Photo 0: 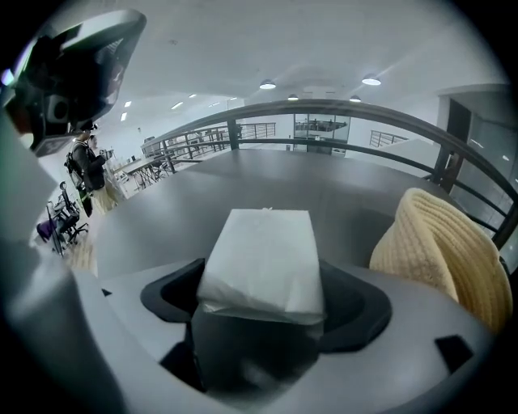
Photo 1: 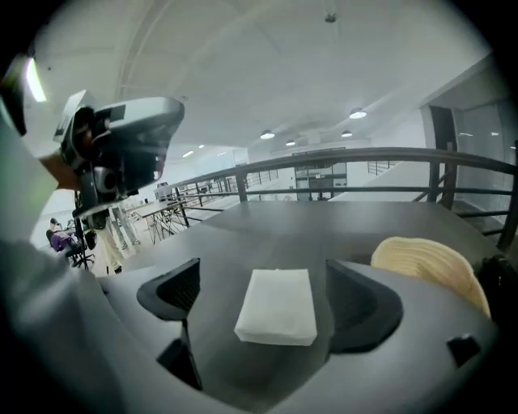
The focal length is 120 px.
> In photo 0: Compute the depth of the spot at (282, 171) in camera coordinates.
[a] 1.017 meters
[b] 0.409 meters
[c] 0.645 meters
[b] 0.409 meters
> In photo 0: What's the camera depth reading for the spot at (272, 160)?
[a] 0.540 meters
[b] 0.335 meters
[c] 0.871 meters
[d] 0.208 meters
[a] 0.540 meters
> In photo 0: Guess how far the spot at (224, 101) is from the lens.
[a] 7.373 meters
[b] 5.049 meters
[b] 5.049 meters
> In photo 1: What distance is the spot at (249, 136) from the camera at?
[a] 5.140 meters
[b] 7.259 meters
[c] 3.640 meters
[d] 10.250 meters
[a] 5.140 meters
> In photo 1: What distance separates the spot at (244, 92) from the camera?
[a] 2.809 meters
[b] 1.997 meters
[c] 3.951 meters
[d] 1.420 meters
[a] 2.809 meters
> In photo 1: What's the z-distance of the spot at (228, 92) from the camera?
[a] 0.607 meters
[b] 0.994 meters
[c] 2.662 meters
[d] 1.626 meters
[c] 2.662 meters
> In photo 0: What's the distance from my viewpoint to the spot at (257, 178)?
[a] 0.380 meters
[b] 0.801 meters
[a] 0.380 meters
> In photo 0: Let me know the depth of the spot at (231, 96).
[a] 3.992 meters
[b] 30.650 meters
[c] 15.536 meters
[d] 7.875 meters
[a] 3.992 meters
